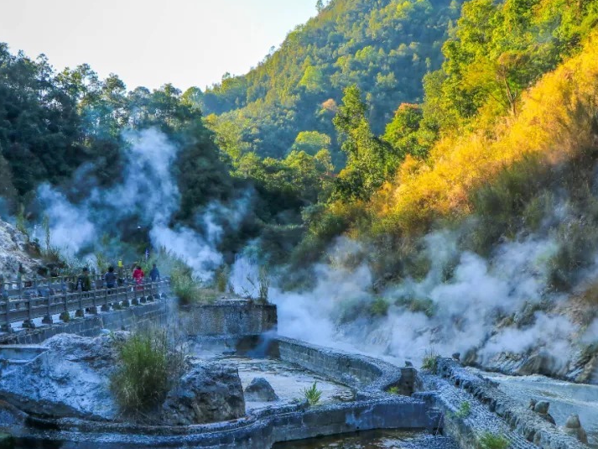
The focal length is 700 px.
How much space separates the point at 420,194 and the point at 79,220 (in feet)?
67.3

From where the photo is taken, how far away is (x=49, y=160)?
40100mm

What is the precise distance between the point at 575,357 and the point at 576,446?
847 cm

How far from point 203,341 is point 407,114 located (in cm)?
2118

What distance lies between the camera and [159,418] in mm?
10510

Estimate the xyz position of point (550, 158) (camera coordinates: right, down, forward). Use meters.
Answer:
(8.14, -2.15, 22.86)

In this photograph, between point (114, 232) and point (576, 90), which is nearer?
point (576, 90)

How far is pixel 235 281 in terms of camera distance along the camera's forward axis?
42.5 meters

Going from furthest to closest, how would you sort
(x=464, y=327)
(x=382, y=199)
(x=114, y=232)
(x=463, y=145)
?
(x=114, y=232) > (x=382, y=199) > (x=463, y=145) > (x=464, y=327)

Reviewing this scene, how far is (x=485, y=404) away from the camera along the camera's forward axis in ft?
39.0

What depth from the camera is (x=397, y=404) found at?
1249cm

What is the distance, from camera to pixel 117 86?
51.9m

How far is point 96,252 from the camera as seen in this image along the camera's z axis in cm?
3782

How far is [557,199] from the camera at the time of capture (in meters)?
21.7

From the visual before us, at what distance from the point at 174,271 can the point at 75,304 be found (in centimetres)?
1265

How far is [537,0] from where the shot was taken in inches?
1324

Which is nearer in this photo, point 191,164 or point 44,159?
point 44,159

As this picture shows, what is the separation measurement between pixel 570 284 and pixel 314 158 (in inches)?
1633

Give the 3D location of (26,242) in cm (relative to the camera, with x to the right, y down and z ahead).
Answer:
(-1041, 67, 2661)

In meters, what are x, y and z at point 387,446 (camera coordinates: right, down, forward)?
(1.42, 3.55, 11.23)

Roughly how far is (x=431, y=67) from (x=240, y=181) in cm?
2876

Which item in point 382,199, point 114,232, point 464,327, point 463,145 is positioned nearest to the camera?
point 464,327

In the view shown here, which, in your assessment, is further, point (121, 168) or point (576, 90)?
point (121, 168)
